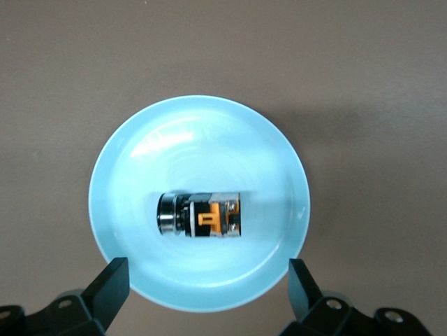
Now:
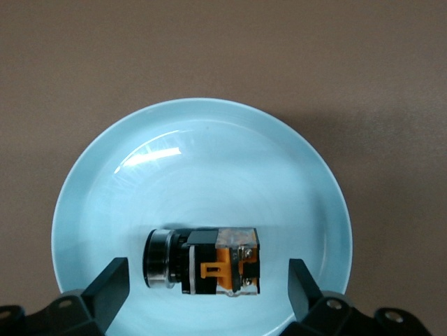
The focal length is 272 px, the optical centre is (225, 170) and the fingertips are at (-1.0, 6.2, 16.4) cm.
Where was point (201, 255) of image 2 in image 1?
[199, 209]
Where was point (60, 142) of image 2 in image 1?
[91, 130]
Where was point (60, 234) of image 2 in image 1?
[94, 199]
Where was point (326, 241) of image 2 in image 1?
[292, 202]
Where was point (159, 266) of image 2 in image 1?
[169, 219]
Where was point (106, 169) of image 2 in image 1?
[127, 150]
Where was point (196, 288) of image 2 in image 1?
[195, 232]
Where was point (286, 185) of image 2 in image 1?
[263, 161]
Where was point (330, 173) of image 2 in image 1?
[294, 153]
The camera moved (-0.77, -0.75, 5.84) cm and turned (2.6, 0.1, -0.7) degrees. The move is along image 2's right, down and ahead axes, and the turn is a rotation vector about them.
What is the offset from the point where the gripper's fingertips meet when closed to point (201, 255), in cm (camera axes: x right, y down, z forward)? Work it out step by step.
In image 1: (199, 209)
Lens distortion: small
Without the rotation = (199, 209) rotated by (-2.6, -0.1, 0.7) degrees = (198, 221)
Parallax in y = 221 - 255 = -34 px
Pixels from centre = 221 - 170 = 51 px
Depth = (focal length * move down - pixels from centre * move ahead) / parallax = (272 * (-0.75) - 51 * 5.84) / (-34) = (-204 - 297.84) / (-34) = -501.84 / (-34) = 14.8 cm
Right of the camera = (x - centre x) * depth / focal length = (201 - 225) * 14.8 / 272 = -1.3 cm
Down from the camera = (y - centre y) * depth / focal length = (255 - 170) * 14.8 / 272 = 4.6 cm
From the fingertips = (right, down, depth) - fingertips = (-1.3, 4.6, 14.8) - (-1.0, 6.2, 16.4) = (-0.3, -1.6, -1.6) cm
Between the fingers? maybe
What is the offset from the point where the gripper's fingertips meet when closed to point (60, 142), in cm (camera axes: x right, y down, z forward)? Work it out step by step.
In image 1: (91, 130)
Lens distortion: small
Without the rotation = (91, 130) rotated by (-2.6, -0.1, 0.7) degrees = (92, 141)
Parallax in x = 92 - 60 = 32 px
Pixels from centre = 92 - 225 = -133 px
Depth = (focal length * move right - pixels from centre * move ahead) / parallax = (272 * (-0.77) - (-133) * 5.84) / 32 = (-209.44 - (-776.72)) / 32 = 567.28 / 32 = 17.7 cm
Right of the camera ~ -10.9 cm
Down from the camera ~ -1.9 cm
From the fingertips = (right, down, depth) - fingertips = (-10.9, -1.9, 17.7) - (-1.0, 6.2, 16.4) = (-9.9, -8.1, 1.3) cm
Between the fingers? no
